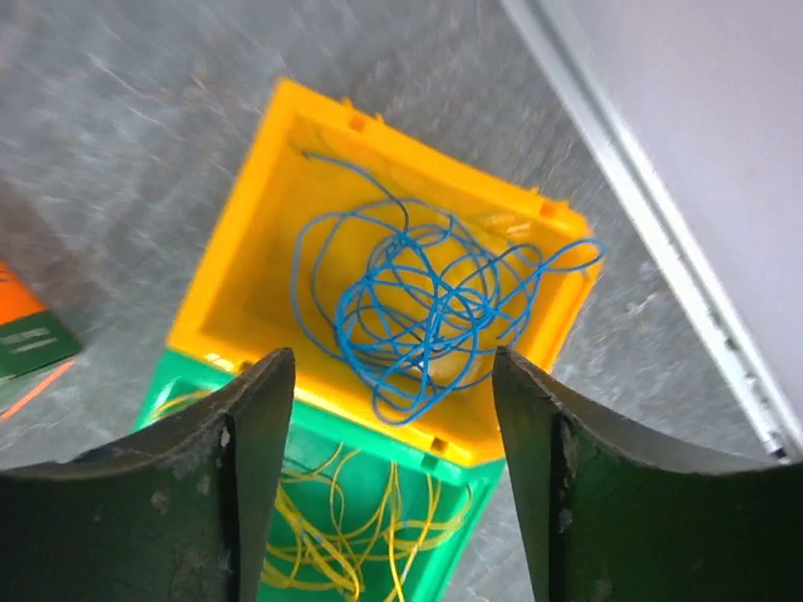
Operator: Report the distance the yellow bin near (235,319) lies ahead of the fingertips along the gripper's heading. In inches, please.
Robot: 2.8 in
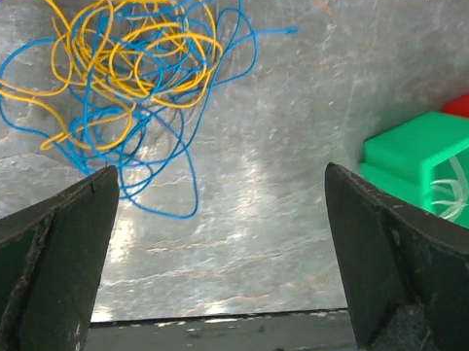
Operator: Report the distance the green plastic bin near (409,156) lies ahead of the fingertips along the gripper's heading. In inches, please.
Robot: 4.4 in
